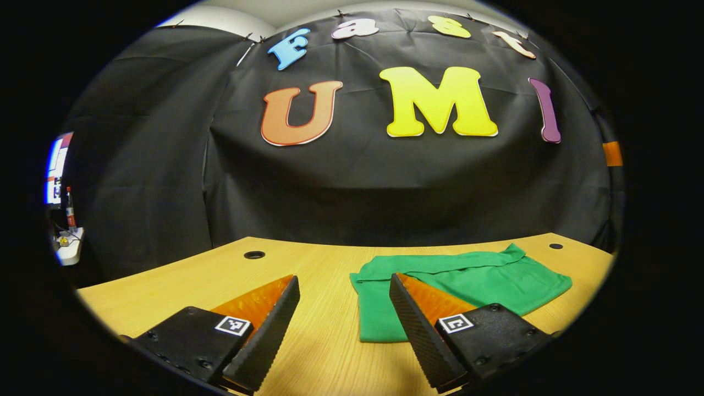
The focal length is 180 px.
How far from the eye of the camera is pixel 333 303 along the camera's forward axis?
21.2cm

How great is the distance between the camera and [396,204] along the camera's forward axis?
457mm

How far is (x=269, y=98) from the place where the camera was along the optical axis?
513 millimetres

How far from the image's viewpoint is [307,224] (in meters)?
0.523

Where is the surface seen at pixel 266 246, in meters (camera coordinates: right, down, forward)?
(-0.229, 0.142, 0.426)

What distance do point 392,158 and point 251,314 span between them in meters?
0.464

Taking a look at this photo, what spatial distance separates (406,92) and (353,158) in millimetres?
291

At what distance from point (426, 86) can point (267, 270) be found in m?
0.692

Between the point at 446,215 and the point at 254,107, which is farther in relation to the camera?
the point at 254,107

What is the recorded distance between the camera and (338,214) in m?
0.499

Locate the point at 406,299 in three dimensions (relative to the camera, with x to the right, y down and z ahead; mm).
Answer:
(38, 76, 98)

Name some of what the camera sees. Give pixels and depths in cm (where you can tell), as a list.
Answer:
- green shirt [467,277]: 22.6 cm
- wooden table [192,280]

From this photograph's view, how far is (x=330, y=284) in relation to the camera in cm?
26.6

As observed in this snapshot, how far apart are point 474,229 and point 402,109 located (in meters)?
0.438

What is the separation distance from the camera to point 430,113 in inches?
16.06

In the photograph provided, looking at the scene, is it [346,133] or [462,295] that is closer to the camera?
[462,295]

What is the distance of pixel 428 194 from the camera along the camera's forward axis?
1.409 feet

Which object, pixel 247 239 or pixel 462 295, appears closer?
pixel 462 295
